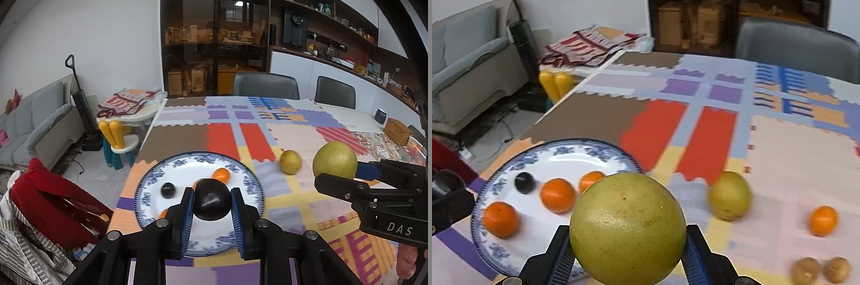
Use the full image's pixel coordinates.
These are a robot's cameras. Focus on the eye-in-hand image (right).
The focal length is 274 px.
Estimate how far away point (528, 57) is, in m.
1.805
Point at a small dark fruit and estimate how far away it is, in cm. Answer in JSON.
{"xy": [525, 182], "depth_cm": 31.9}
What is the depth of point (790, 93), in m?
0.464
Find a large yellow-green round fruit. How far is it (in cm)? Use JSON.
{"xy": [628, 229], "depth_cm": 9.3}
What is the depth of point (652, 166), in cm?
34.9
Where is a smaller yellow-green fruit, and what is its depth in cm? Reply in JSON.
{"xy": [730, 195], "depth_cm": 24.8}
